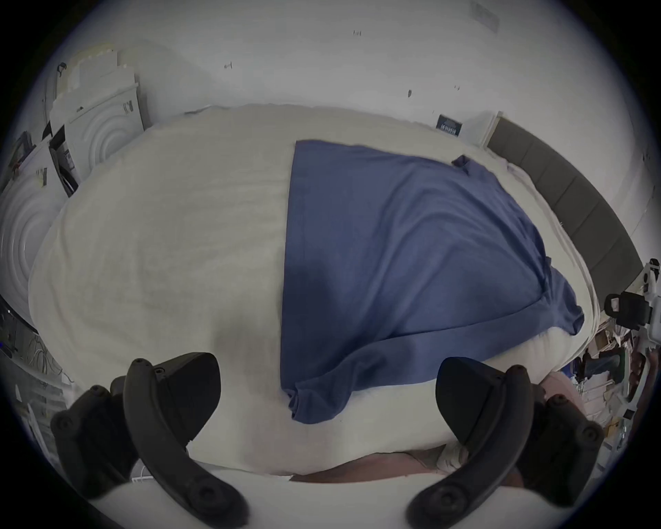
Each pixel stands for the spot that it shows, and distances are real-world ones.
Between pixel (230, 125) and pixel (423, 251), the distance is 25 inches.
Pixel (423, 251) has a depth from the camera of 9 inches.
Pixel (229, 422) appears at a camera distance of 4 inches.
